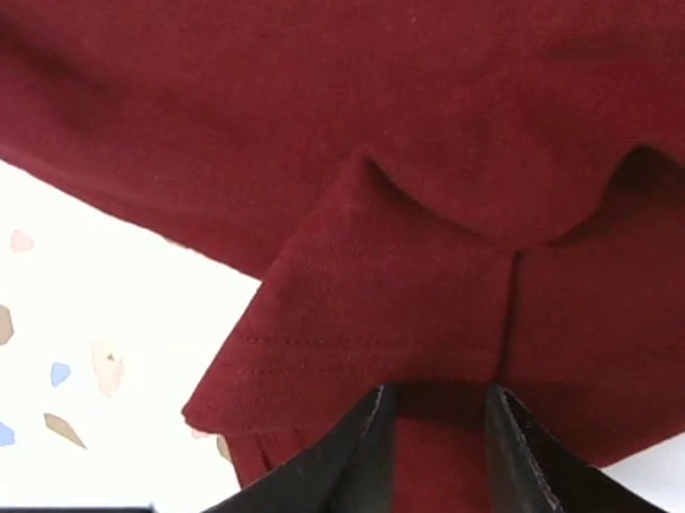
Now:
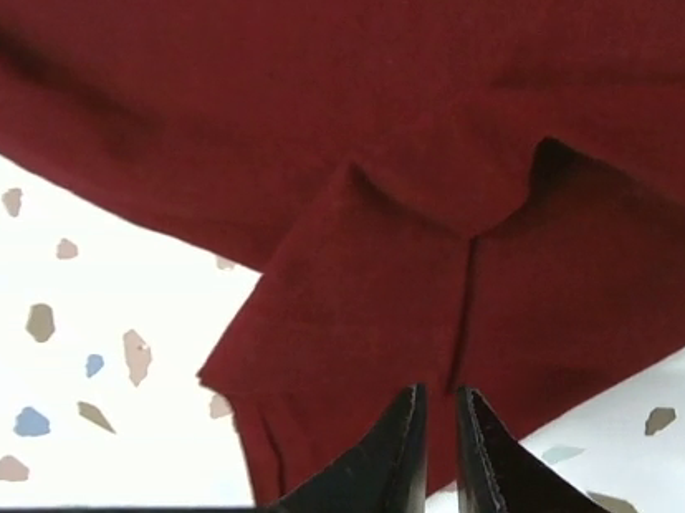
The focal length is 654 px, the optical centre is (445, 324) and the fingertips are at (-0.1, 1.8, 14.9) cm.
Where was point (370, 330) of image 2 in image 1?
[390, 357]
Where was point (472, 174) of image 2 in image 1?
[514, 171]
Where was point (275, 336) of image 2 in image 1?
[274, 366]
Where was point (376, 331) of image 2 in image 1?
[397, 359]
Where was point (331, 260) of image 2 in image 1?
[341, 275]
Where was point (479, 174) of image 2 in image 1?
[522, 171]
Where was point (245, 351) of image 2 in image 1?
[238, 385]
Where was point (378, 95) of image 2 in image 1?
[398, 64]
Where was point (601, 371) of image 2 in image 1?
[671, 412]
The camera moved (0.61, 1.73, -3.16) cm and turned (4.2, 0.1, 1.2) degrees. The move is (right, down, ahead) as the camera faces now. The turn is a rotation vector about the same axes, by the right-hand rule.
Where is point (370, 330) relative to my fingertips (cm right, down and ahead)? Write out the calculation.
In image 1: (390, 357)
Lens distortion: small
Without the rotation = (390, 357) rotated by (-4.2, -0.1, -1.2) degrees = (390, 407)
Disparity in y = 407 - 330 = 77 px
Pixels from centre = 407 - 324 = 83 px
Depth = (focal length * move down - pixels from centre * move ahead) / disparity = (654 * 1.73 - 83 * (-3.16)) / 77 = (1131.42 - (-262.28)) / 77 = 1393.7 / 77 = 18.1 cm
Right of the camera = (x - centre x) * depth / focal length = (370 - 445) * 18.1 / 654 = -2.1 cm
Down from the camera = (y - centre y) * depth / focal length = (330 - 324) * 18.1 / 654 = 0.2 cm
From the fingertips = (right, down, depth) - fingertips = (-2.1, 0.2, 18.1) - (-0.1, 1.8, 14.9) = (-2.0, -1.6, 3.2) cm
Is that point where the fingertips would close? no
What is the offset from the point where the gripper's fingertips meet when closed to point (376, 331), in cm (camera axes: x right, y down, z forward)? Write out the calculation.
In image 1: (397, 359)
Lens distortion: small
Without the rotation = (397, 359) rotated by (-4.2, -0.1, -1.2) degrees = (397, 408)
Disparity in y = 408 - 331 = 77 px
Pixels from centre = 408 - 324 = 84 px
Depth = (focal length * move down - pixels from centre * move ahead) / disparity = (654 * 1.73 - 84 * (-3.16)) / 77 = (1131.42 - (-265.44)) / 77 = 1396.86 / 77 = 18.1 cm
Right of the camera = (x - centre x) * depth / focal length = (376 - 445) * 18.1 / 654 = -1.9 cm
Down from the camera = (y - centre y) * depth / focal length = (331 - 324) * 18.1 / 654 = 0.2 cm
From the fingertips = (right, down, depth) - fingertips = (-1.9, 0.2, 18.1) - (-0.1, 1.8, 14.9) = (-1.8, -1.6, 3.2) cm
Is that point where the fingertips would close? no
